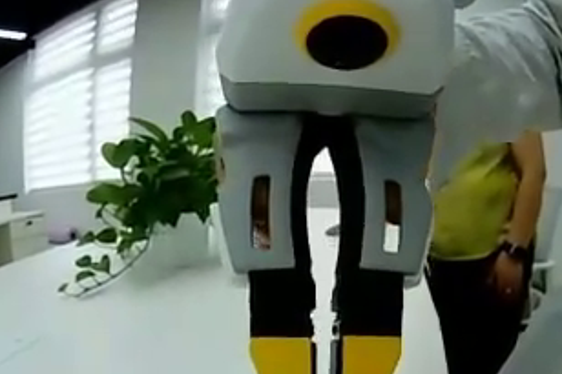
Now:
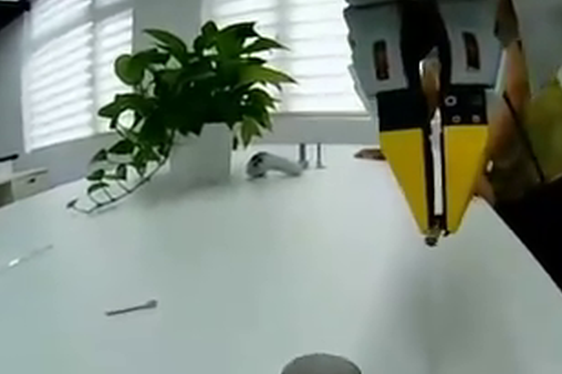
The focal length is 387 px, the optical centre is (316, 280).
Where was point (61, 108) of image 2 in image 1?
[60, 152]
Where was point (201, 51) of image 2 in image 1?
[180, 139]
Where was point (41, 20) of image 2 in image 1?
[44, 61]
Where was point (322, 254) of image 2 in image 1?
hidden
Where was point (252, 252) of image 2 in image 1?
[205, 367]
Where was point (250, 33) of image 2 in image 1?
hidden
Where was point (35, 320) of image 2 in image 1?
out of view
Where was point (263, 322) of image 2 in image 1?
out of view
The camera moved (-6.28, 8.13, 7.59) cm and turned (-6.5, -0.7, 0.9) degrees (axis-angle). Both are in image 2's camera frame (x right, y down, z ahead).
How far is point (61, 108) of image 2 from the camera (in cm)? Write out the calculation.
Match in image 1: (60, 152)
Lens distortion: too large to triangulate
Estimated depth: about 272.7 cm
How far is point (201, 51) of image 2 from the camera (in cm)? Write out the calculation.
Match in image 1: (180, 139)
Lens distortion: too large to triangulate
Estimated depth: about 68.7 cm
